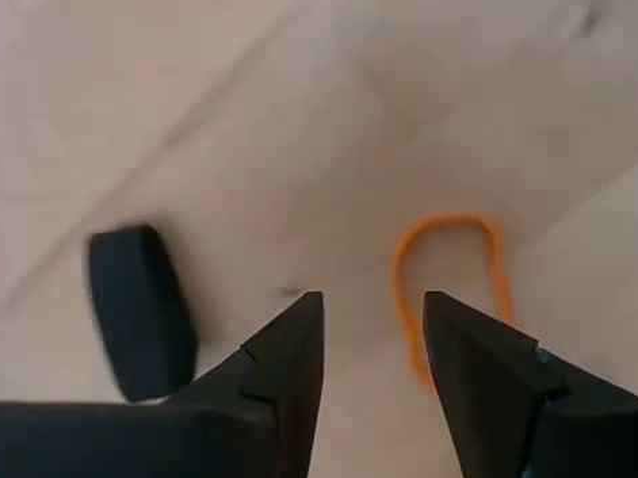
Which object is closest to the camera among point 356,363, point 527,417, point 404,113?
point 527,417

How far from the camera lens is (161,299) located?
13.1cm

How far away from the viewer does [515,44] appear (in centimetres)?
11.3

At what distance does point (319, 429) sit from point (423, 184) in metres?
0.095

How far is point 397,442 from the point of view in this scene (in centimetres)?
15.5

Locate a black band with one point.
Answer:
(141,309)

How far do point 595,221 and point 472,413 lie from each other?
8.0 centimetres

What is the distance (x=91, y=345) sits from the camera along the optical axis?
0.156 m

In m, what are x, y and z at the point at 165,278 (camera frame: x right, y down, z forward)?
(-0.046, 0.012, 0.134)

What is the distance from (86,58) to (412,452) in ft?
0.543

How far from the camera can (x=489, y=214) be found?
0.128m

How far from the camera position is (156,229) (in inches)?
5.49

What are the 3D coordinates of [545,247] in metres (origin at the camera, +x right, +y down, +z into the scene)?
(0.068, 0.002, 0.129)

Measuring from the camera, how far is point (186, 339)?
0.139 meters

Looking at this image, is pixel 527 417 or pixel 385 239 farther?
pixel 385 239

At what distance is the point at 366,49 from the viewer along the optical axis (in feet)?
0.385

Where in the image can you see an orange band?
[447,287]

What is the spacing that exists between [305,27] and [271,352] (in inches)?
3.46
